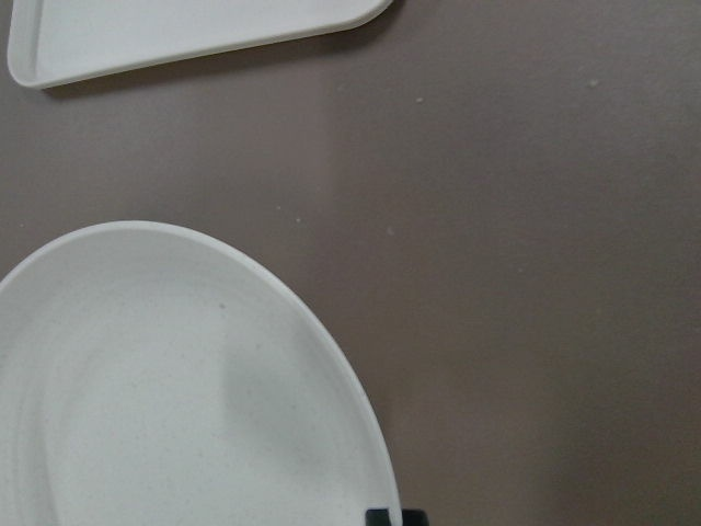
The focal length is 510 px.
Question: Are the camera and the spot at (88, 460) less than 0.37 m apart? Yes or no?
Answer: yes

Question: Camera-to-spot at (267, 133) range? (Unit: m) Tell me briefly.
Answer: The scene depth at the spot at (267, 133) is 0.287 m.

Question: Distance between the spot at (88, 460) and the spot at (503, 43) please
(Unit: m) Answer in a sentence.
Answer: The vector from the spot at (88, 460) to the spot at (503, 43) has a length of 0.263 m.

